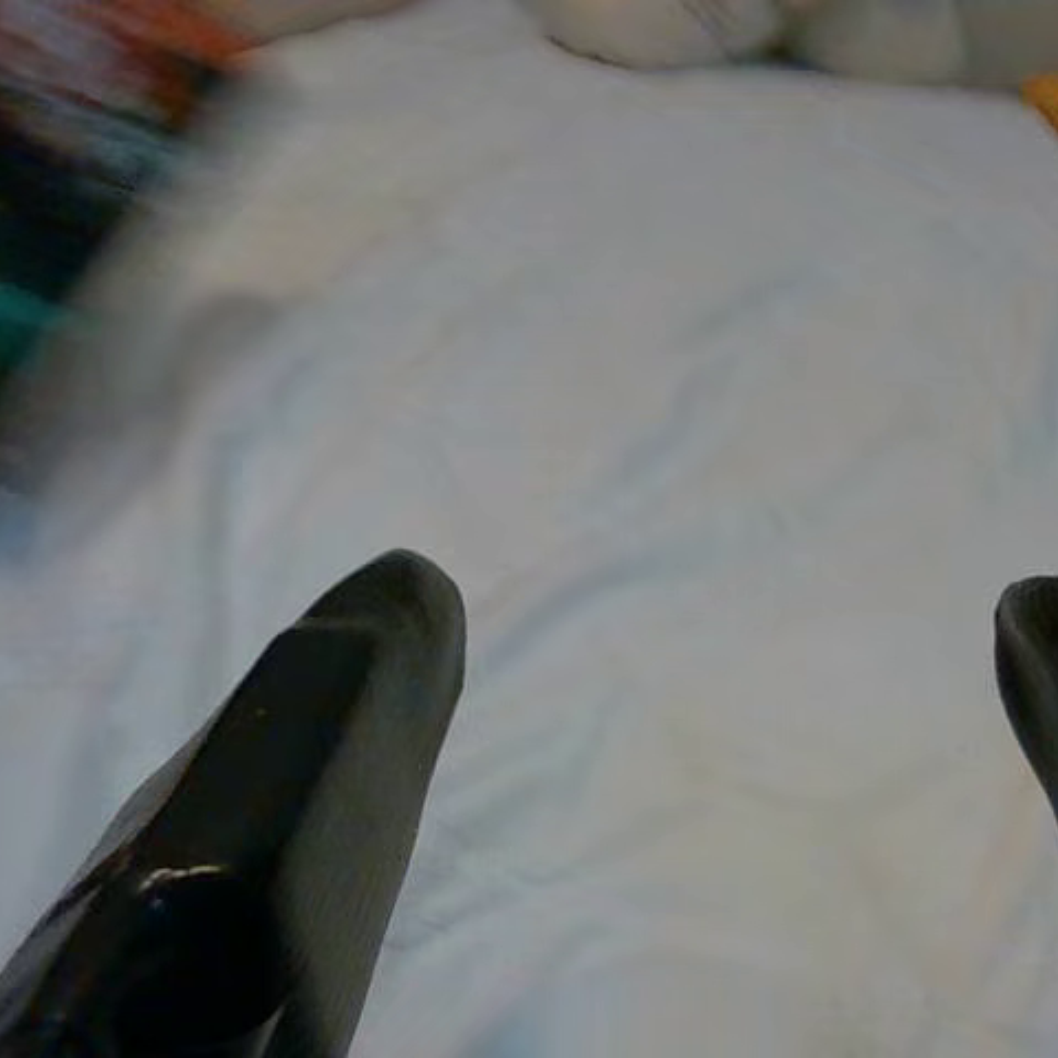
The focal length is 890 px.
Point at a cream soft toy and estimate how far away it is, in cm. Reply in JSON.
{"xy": [858, 38], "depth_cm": 93.4}
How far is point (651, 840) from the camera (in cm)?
22.4
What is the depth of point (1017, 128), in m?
0.825
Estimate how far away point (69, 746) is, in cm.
23.0
